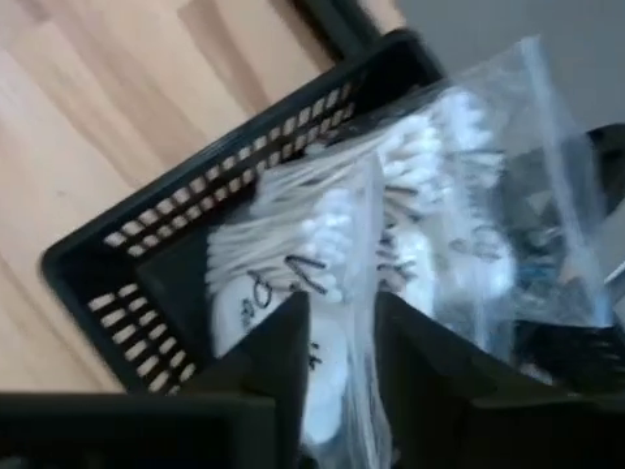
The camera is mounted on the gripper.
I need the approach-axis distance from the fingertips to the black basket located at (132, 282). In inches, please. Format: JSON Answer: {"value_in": 2.5}
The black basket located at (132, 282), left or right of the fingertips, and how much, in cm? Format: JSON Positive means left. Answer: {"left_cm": 8.2}
